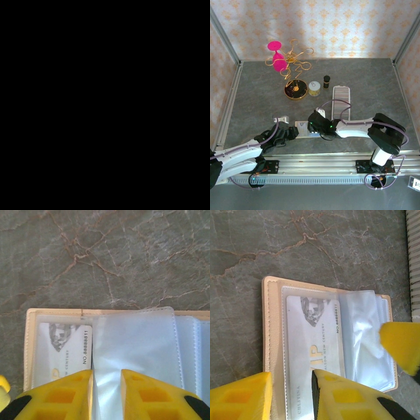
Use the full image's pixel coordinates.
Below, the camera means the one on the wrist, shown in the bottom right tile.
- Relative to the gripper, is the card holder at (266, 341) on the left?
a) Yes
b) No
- a)
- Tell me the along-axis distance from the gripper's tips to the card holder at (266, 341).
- 2.2 centimetres
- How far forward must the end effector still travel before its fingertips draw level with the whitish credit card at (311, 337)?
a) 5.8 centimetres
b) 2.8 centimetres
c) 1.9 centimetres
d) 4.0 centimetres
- d)
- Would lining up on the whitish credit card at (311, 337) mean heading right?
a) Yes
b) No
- a)
